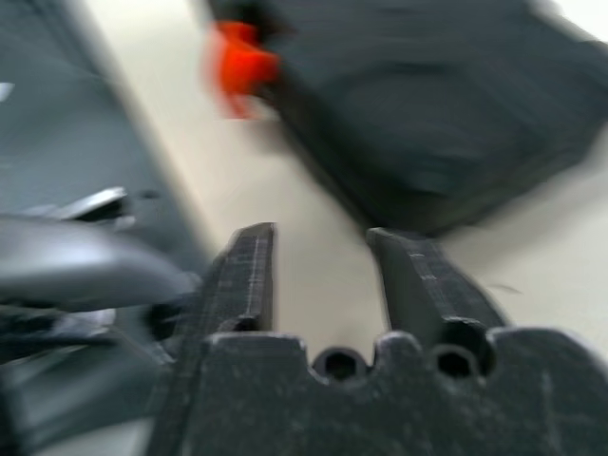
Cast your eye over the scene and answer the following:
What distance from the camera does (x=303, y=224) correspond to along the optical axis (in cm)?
18.8

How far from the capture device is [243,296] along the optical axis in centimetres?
7.0

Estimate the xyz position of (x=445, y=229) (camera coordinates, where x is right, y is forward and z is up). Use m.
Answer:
(0.066, 0.174, -0.003)

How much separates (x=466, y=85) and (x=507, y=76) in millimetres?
18

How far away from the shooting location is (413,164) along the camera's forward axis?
0.138 metres

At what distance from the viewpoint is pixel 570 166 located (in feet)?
0.565

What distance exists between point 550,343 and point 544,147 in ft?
0.356

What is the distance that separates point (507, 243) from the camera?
181 mm

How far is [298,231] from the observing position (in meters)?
0.187

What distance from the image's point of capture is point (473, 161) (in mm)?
136

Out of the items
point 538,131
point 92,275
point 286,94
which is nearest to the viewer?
point 538,131

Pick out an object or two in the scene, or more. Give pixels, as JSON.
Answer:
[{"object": "case", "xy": [418, 105]}]

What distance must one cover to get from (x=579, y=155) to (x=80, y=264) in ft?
1.434

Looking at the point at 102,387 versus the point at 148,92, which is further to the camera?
the point at 102,387

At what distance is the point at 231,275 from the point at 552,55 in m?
0.163

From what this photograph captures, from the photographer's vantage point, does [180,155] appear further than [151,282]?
No

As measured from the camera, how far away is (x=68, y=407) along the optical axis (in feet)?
2.599

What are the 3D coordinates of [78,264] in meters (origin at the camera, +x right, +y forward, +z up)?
(-0.238, 0.402, -0.044)
